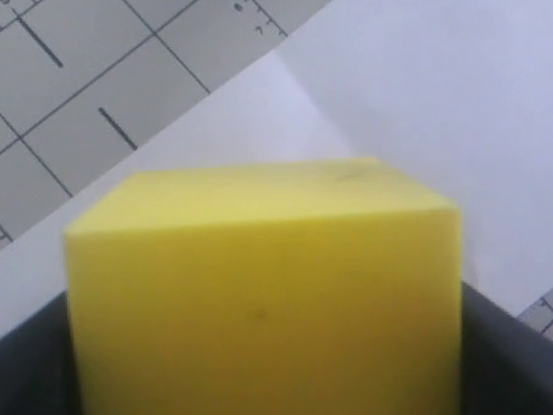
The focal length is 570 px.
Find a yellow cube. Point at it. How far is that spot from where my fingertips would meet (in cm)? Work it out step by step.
Where the fingertips would meet: pixel (260, 334), depth ≈ 12.1 cm
Yellow cube: pixel (265, 315), depth ≈ 9.3 cm
Forward = object depth − fingertip depth = 9.3 − 12.1 = -2.8 cm
Right of the fingertips ≈ 0.1 cm
Down from the fingertips ≈ -1.0 cm
Distance = √(forward² + right² + down²) = √((-2.8)² + 0.1² + (-1.0)²) = 3.0 cm
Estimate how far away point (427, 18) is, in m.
0.184
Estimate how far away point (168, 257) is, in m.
0.091
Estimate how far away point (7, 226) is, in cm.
16.5
